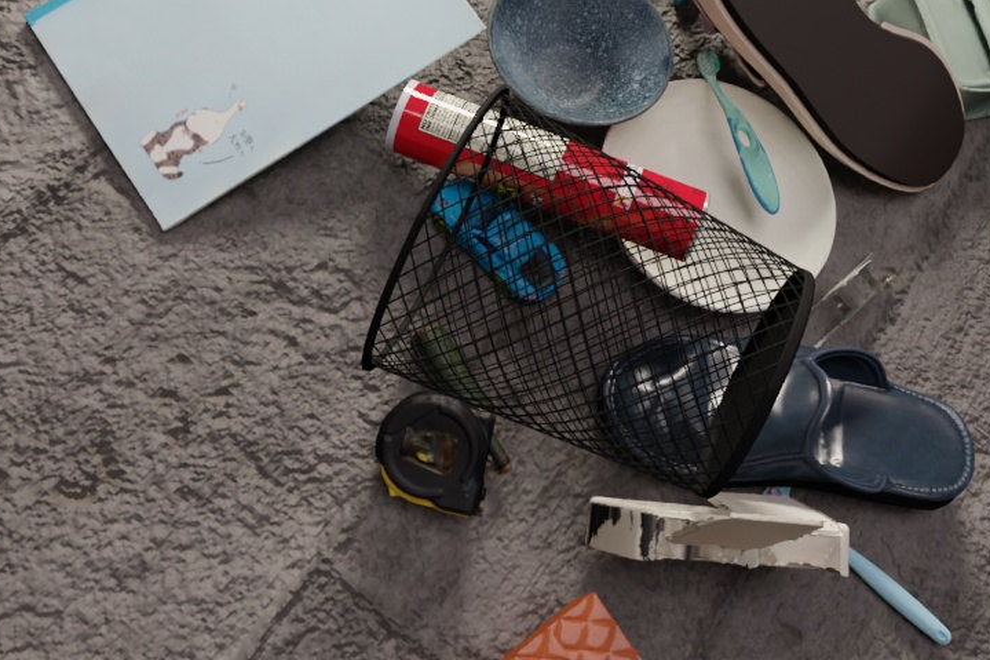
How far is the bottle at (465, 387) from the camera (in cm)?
80.8
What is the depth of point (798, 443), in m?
0.790
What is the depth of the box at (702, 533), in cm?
73.7
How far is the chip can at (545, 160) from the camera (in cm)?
84.8
